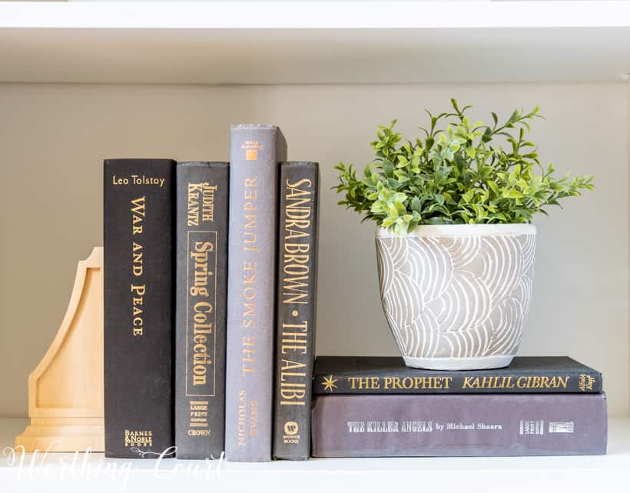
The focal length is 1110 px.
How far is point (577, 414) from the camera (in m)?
0.79
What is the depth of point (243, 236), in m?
0.78
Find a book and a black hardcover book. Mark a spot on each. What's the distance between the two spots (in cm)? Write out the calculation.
Book: at (250, 288), depth ≈ 77.8 cm
Black hardcover book: at (137, 307), depth ≈ 78.9 cm
Difference in the image plane ≈ 8.2 cm
Depth difference = 78.9 - 77.8 = 1.1 cm
Distance = √(difference in the image plane² + depth difference²) = √(8.2² + 1.1²) = 8.3 cm
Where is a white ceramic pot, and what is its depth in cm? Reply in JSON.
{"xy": [456, 292], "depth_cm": 80.6}
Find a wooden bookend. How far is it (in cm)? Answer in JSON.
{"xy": [71, 373], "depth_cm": 82.7}
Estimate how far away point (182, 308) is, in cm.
78.6
